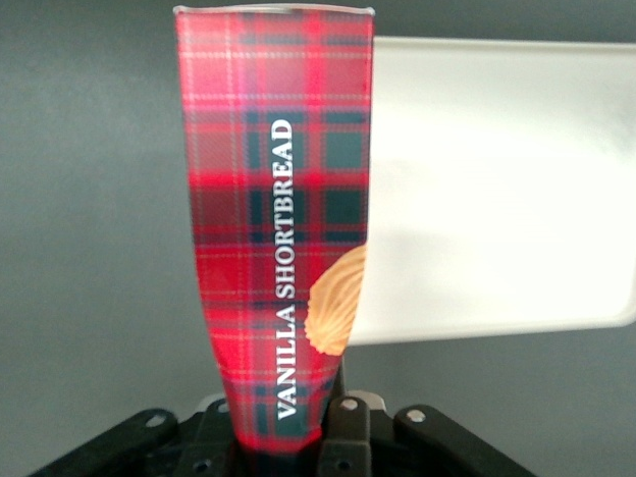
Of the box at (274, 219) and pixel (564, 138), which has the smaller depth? The box at (274, 219) is in front.
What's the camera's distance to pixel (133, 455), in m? It's 0.097 m away.
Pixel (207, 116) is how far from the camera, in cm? About 8.5 cm.
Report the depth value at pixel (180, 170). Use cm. Its depth is about 33.7 cm.
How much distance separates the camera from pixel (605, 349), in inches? That's 16.3 in.
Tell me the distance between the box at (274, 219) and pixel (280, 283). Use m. Approximately 0.015 m.
